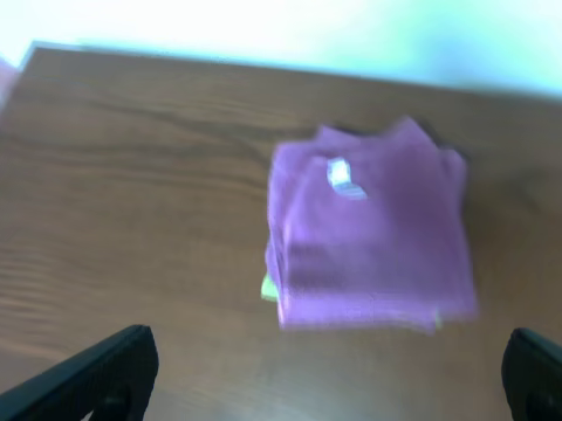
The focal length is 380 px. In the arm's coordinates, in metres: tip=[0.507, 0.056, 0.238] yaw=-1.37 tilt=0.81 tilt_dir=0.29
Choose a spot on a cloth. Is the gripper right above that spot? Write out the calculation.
Cloth: at (368, 264)
Where the gripper would land: (350, 347)
Offset right in the image ≈ 0.016 m
Offset up in the image ≈ 0.059 m
Image right, in the arm's axes = (cos(yaw), sin(yaw)) = (cos(-1.37), sin(-1.37)) = (0.199, -0.980)
Image up, in the arm's axes = (-sin(yaw), cos(yaw)) = (0.980, 0.199)
Move = offset right × image right + offset up × image up = 0.016 × (0.199, -0.980) + 0.059 × (0.980, 0.199) = (0.061, -0.004) m
Target = tip + move = (0.507, 0.056) + (0.061, -0.004) = (0.568, 0.052) m
Distance to move = √(0.061² + (-0.004)²) = 0.061 m
Lined up (within 0.02 m)? 0.061 ≥ 0.02, so no
